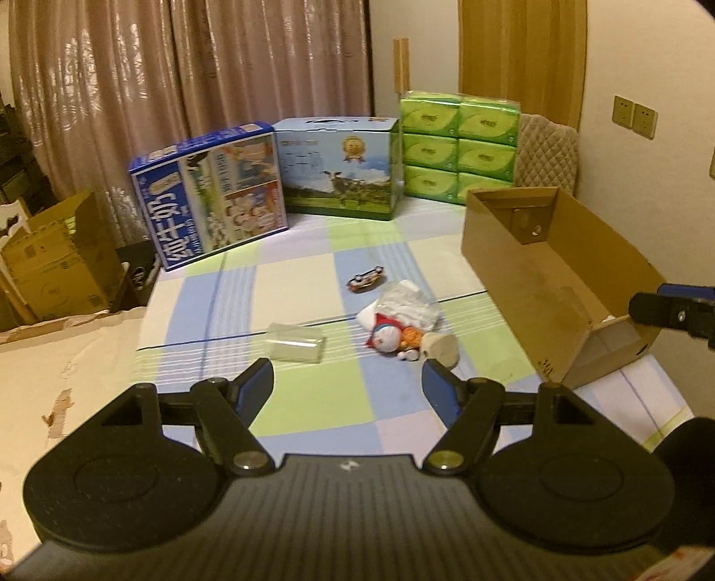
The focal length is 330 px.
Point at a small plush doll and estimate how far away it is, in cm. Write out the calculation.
Position in the image: (385, 335)
Edges: (380, 352), (391, 319)
Size in pixels = √((391 - 380)² + (352 - 319)²) = 35 px
Physical size ≈ 4.5 cm
Distance = focal length × physical size / size in pixels = 330 × 4.5 / 35 = 42.4 cm
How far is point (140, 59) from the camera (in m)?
1.033
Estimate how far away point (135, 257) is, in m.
1.437
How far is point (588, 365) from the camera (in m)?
0.315
